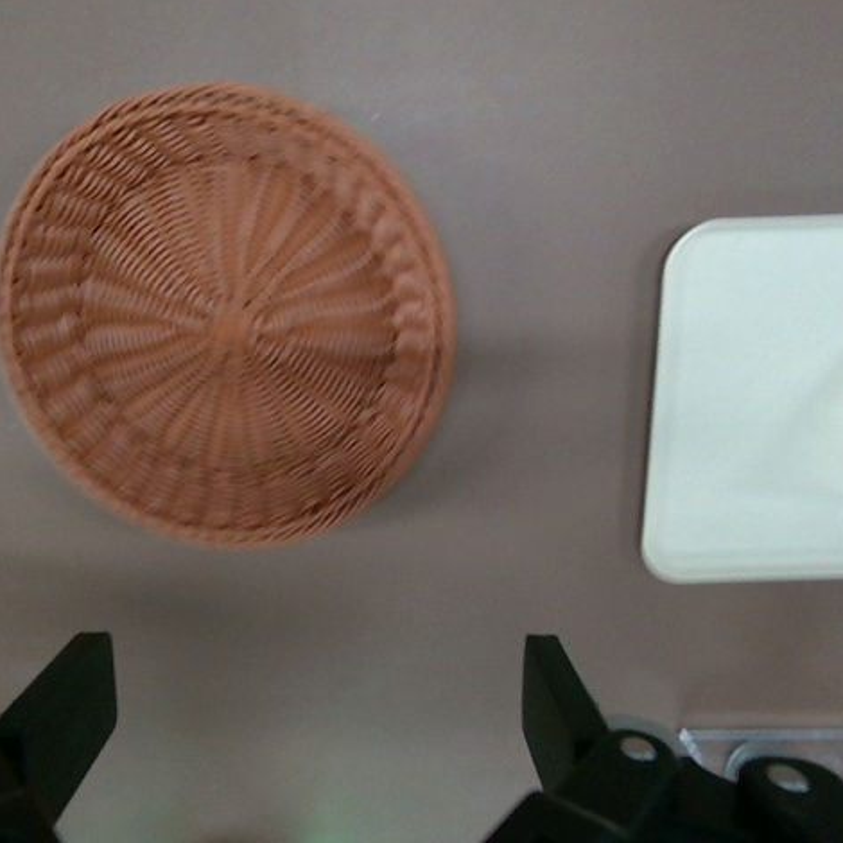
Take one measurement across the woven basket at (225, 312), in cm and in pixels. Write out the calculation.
True size ≈ 28.9 cm
Edges: (224, 85), (224, 544)
Size in the image = 544 - 85 = 459 px
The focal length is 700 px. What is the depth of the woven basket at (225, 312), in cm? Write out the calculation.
Depth = focal length · true size / size in the image = 700 · 28.9 / 459 = 44.1 cm
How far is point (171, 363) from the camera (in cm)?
48.9
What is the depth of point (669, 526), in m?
0.53
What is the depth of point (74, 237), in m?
0.45
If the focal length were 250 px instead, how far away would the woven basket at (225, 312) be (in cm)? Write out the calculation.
Depth = focal length · true size / size in the image = 250 · 28.9 / 459 = 15.7 cm
